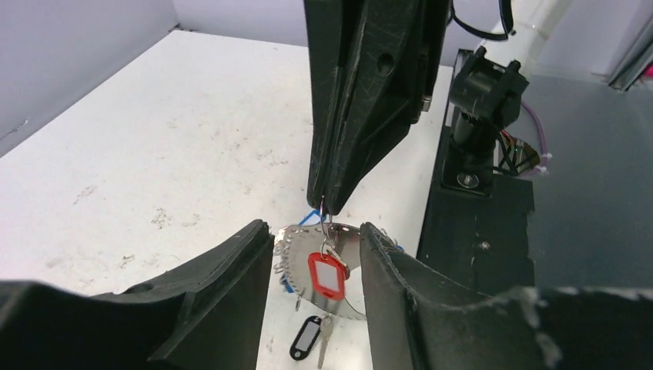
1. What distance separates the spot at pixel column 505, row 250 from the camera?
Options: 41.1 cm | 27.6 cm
41.1 cm
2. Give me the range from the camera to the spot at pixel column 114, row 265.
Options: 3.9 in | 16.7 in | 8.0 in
16.7 in
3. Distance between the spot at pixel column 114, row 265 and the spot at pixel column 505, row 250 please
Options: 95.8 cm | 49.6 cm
49.6 cm
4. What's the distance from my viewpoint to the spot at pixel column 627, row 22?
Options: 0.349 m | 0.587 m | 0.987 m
0.587 m
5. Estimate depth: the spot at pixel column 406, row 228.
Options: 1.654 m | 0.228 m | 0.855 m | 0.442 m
0.442 m
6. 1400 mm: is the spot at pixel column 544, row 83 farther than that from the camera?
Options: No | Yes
No
